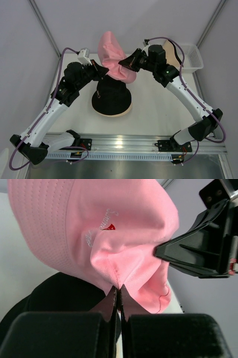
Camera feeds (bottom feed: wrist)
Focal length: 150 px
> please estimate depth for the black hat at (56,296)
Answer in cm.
22.4 cm
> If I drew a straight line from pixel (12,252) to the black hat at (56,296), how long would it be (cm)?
32.2 cm
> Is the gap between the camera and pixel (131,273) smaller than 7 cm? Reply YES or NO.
NO
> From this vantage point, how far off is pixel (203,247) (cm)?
19.1 cm
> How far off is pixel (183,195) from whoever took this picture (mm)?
745 mm
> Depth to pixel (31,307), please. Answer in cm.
21.3 cm
